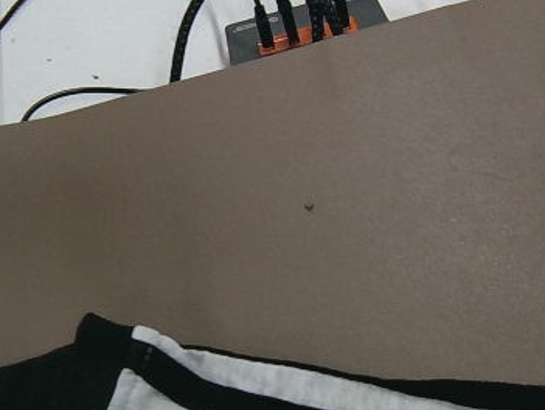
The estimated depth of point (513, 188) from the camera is 26.8 cm.
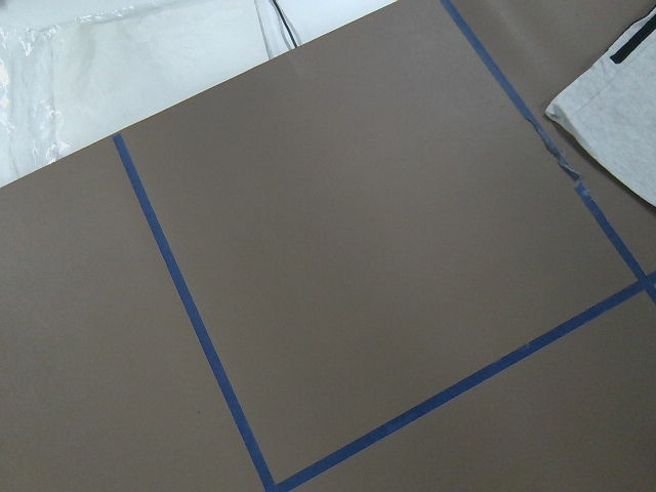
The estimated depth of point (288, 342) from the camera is 45.9 cm.
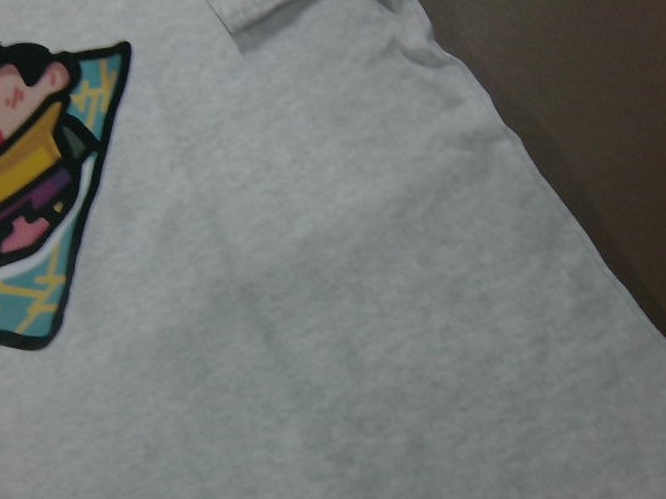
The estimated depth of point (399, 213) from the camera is 26.0 cm.
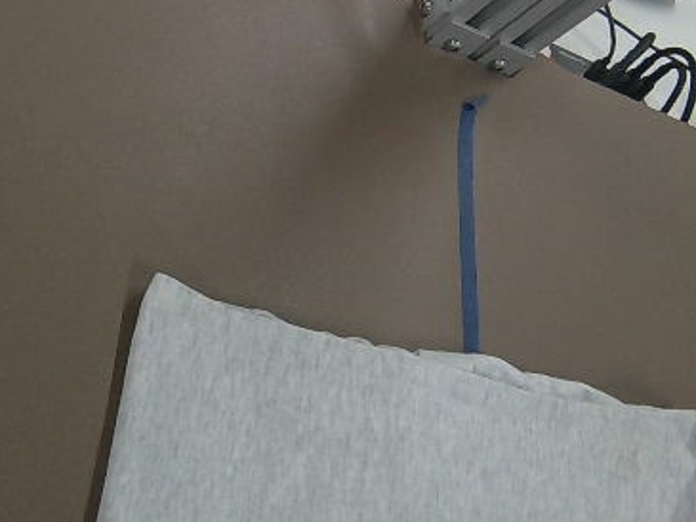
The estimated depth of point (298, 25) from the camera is 45.4 cm.
